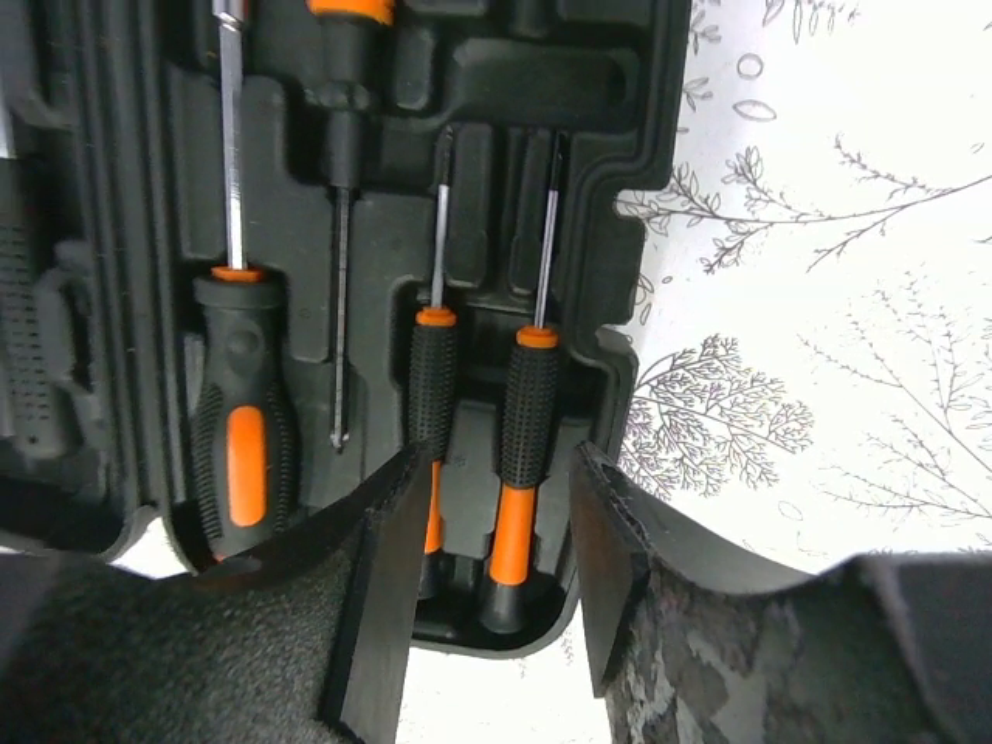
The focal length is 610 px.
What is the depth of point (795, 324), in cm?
17.7
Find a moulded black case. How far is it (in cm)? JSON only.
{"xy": [121, 115], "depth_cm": 17.1}
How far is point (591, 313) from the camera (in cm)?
15.5
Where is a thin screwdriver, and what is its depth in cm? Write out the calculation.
Location: (532, 383)
Opposite edges: (498, 631), (562, 165)
Span in the image = sqrt((562 - 498)**2 + (631 - 165)**2) = 470 px
Physical span ~ 14.2 cm
Distance = focal length * physical span / span in the image = 610 * 14.2 / 470 = 18.4 cm
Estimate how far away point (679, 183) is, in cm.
17.3
